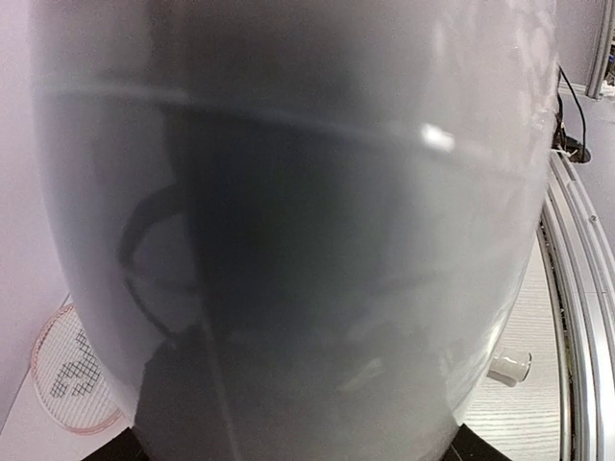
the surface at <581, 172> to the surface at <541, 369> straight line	14.2 in.
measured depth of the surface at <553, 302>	11.8 in.
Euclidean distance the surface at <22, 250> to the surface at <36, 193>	3.8 in.
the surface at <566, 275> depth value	12.1 in.
